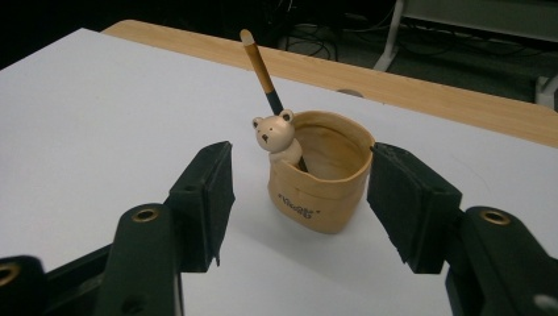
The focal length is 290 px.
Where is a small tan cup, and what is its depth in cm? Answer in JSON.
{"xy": [316, 195], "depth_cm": 20.4}
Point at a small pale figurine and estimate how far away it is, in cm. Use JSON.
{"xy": [274, 128], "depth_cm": 19.3}
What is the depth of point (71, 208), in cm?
28.8
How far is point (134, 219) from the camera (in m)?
0.069
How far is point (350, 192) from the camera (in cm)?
20.3
